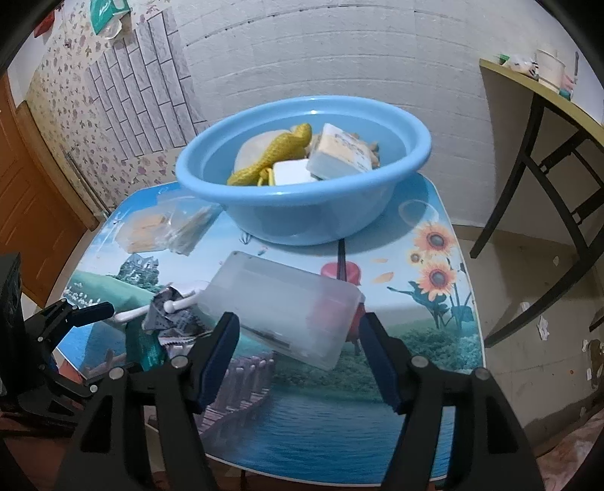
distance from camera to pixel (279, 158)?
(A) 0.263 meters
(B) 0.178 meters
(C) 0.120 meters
B
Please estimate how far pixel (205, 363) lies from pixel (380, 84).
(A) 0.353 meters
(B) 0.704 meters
B
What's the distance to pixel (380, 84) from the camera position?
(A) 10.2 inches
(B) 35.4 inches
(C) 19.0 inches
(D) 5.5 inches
C
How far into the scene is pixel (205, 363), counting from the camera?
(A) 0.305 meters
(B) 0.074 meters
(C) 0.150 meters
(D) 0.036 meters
B
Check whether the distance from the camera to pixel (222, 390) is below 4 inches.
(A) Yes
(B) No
B
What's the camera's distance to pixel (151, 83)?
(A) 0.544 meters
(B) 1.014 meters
A
